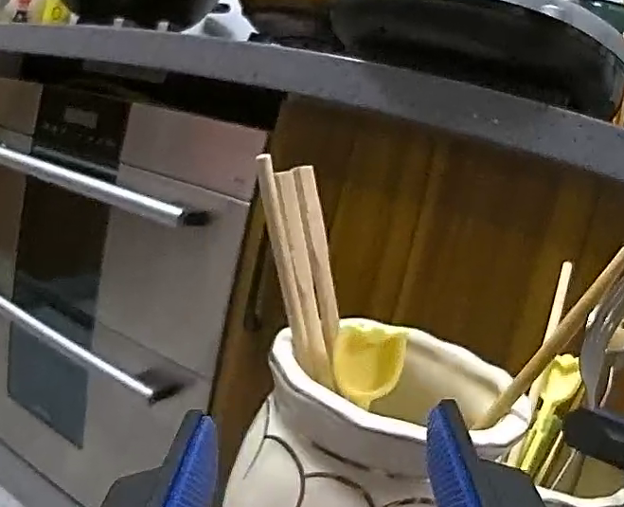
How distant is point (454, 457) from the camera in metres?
0.10

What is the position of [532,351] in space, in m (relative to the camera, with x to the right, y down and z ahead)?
(0.198, 0.087, 0.493)

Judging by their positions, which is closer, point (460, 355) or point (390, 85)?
point (460, 355)

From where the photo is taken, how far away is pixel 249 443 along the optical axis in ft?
0.60

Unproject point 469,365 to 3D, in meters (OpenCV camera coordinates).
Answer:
(0.057, 0.040, 0.204)

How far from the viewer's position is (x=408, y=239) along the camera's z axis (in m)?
0.54

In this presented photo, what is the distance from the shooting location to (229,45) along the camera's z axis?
573mm

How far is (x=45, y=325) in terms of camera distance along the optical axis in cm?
73.2

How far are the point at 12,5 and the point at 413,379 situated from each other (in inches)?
66.24

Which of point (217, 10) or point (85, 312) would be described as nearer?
point (85, 312)

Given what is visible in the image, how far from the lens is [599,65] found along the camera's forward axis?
18.89 inches

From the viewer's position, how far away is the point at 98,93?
706mm

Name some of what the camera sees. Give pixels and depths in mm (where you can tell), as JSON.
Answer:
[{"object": "oven", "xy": [80, 260], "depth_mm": 732}, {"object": "yellow-headed spoon", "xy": [369, 364]}, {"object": "grey countertop", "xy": [232, 61], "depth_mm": 575}]

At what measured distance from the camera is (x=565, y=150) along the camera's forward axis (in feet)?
1.45

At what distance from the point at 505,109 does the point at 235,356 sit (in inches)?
14.96

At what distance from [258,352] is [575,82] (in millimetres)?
418

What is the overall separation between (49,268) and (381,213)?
0.49 meters

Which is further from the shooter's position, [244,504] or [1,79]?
[1,79]
